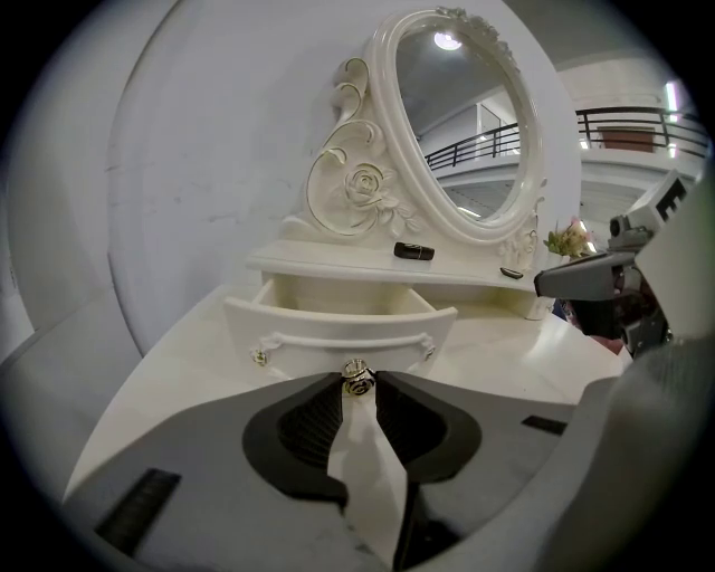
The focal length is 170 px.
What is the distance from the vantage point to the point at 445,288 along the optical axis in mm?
333

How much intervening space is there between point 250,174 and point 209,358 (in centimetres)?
27.9

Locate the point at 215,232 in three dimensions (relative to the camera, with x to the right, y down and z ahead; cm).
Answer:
(-25.5, -9.7, 24.3)

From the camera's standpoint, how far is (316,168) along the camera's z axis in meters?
0.21

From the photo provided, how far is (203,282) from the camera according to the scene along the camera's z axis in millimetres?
264

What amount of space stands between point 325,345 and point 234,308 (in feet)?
0.22

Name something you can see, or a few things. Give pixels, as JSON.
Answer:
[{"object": "drawer knob", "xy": [355, 377]}]

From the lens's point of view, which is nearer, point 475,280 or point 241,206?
point 475,280

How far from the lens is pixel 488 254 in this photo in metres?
0.35

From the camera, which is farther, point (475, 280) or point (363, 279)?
point (475, 280)

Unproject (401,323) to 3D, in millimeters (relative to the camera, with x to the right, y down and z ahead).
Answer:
(30, 25, 110)

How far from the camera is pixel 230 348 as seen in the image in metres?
0.15

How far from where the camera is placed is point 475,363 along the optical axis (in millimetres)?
186

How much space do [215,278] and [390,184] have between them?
0.36 m

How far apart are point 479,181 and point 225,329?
14.283 ft

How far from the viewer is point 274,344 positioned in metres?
0.10

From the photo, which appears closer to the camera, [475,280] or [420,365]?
[420,365]

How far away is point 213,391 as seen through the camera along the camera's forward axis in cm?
10.6
